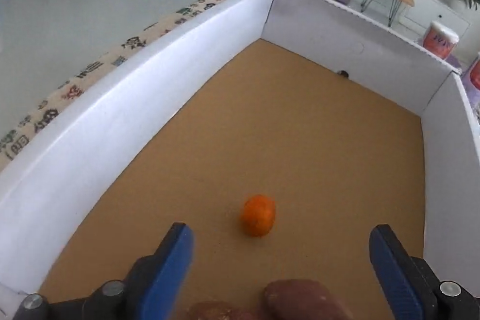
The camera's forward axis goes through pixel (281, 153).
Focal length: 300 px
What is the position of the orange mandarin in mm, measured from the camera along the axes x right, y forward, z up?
(-17, 226, -50)

